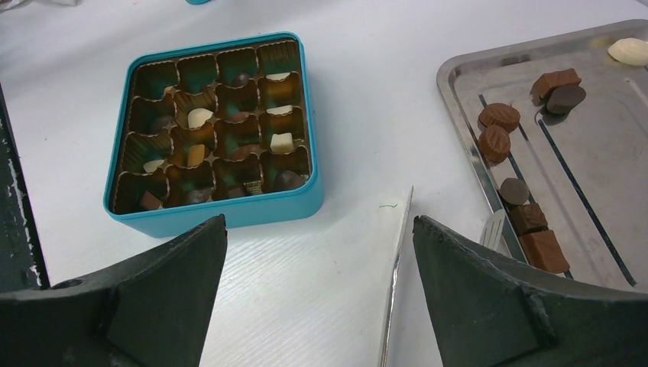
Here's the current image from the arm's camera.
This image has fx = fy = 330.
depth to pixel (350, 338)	26.6 cm.
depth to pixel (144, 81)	34.8 cm.
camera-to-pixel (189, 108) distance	34.8 cm.
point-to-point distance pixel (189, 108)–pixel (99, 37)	22.8 cm.
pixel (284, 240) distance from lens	30.5 cm.
